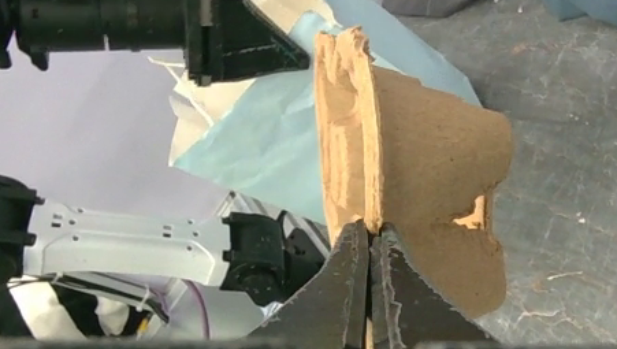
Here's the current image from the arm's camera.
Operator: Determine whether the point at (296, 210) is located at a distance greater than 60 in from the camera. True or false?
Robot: false
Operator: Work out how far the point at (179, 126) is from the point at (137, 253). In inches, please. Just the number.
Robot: 5.3
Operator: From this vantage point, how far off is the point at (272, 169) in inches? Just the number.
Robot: 21.0
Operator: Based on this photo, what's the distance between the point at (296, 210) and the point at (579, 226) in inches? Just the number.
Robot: 10.4
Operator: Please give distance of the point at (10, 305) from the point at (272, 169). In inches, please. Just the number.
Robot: 28.6
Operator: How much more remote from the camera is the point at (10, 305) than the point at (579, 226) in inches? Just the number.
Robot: 20.8
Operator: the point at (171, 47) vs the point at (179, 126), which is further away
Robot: point at (179, 126)
